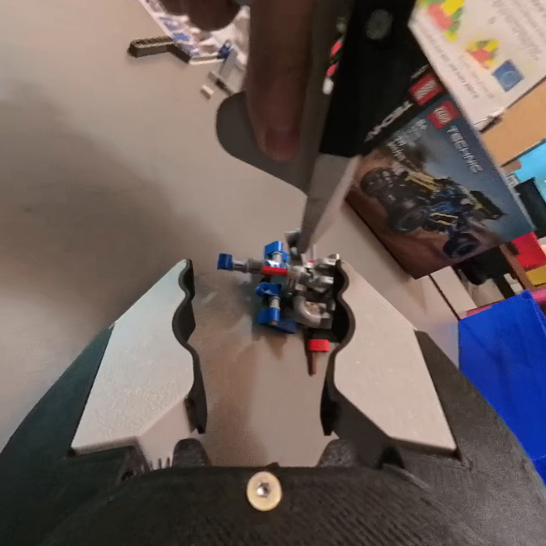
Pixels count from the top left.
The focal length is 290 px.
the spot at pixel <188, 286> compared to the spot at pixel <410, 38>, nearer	spot at pixel <188, 286>
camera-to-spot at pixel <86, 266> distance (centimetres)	13.2
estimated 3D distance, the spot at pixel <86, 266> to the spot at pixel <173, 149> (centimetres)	11.3
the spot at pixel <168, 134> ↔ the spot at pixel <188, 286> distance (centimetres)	14.4
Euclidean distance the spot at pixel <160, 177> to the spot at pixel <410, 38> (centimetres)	26.7
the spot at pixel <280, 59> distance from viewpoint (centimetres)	9.2
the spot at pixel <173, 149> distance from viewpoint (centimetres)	20.8
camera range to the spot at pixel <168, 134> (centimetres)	21.1
